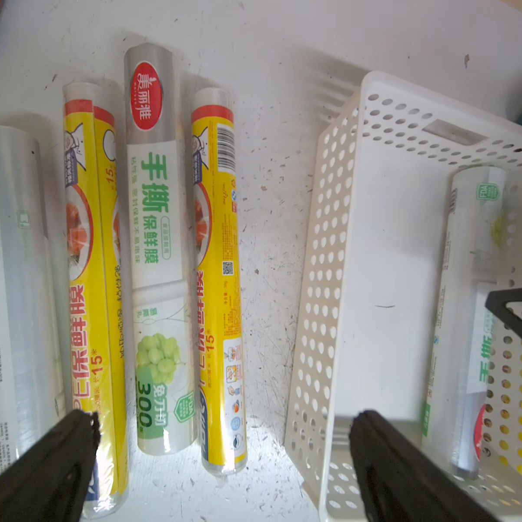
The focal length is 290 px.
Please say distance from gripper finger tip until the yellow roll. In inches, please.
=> About 6.2 in straight-line.
